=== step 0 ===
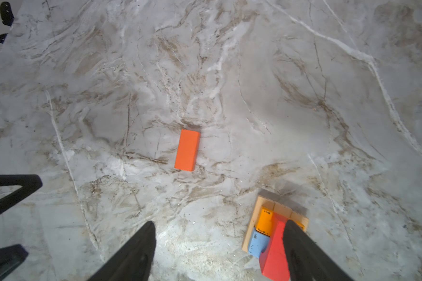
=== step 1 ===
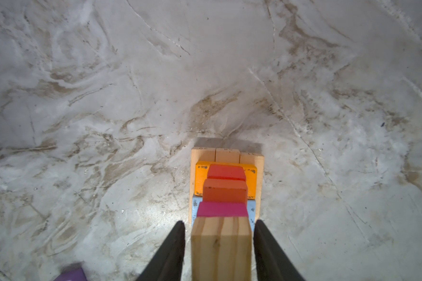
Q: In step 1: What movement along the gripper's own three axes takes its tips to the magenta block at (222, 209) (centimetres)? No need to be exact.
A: 0 cm right, 1 cm up and 0 cm forward.
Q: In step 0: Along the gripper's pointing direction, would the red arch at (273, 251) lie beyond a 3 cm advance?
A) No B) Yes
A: B)
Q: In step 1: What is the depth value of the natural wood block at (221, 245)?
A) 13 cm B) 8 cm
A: B)
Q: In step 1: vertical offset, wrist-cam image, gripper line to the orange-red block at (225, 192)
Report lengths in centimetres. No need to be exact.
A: 1 cm up.
